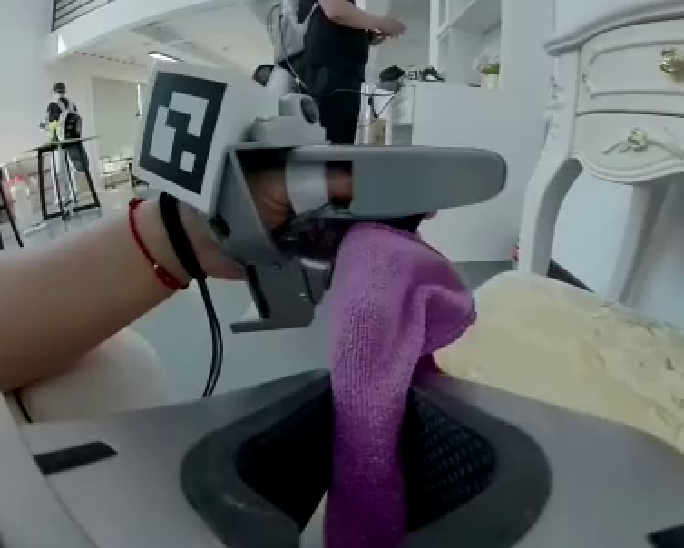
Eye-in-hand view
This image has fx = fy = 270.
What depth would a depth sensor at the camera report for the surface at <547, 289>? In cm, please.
The surface at <547, 289> sits about 20.0cm away.
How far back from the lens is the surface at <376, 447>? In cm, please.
About 8.3cm from the camera.
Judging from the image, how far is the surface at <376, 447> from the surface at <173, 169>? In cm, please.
About 13.9cm apart.
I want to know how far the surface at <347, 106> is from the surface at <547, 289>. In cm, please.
approx 122.4cm
